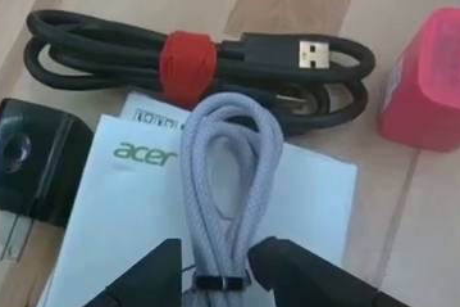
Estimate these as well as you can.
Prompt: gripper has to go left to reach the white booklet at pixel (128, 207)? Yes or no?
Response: Yes.

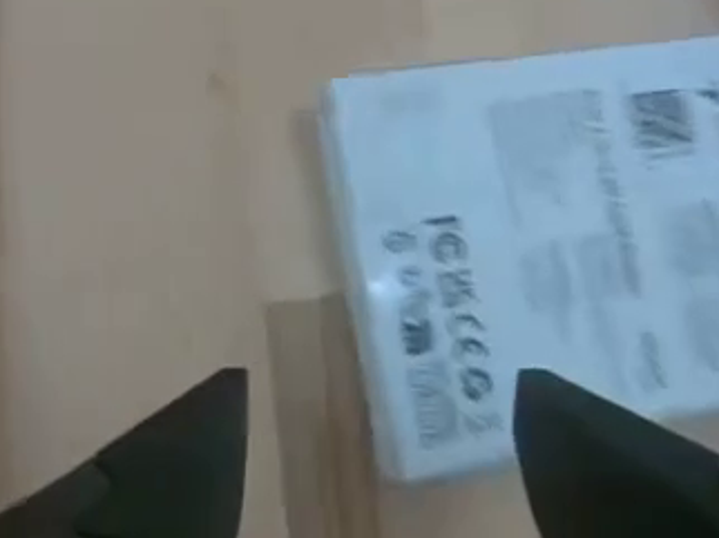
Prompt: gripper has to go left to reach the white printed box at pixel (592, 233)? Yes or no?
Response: No.

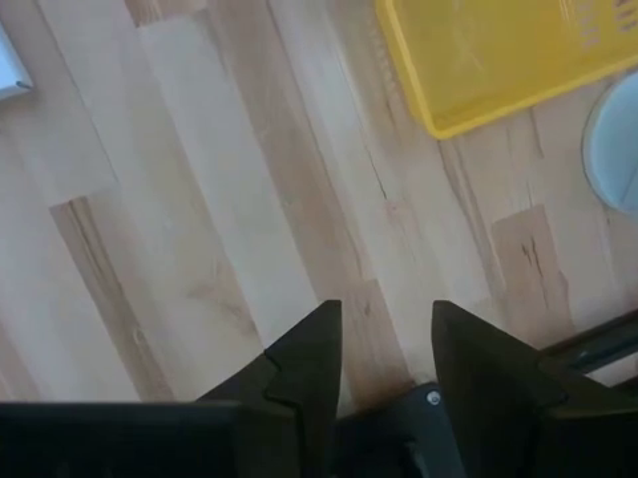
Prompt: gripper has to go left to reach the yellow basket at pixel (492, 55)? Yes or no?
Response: No.

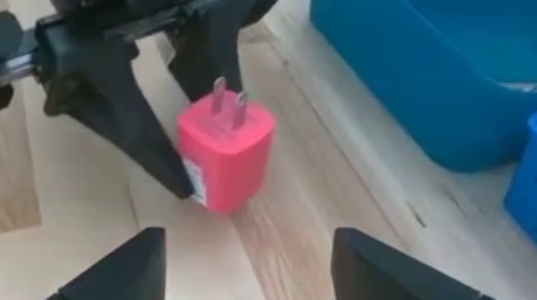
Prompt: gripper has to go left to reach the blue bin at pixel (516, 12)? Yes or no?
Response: No.

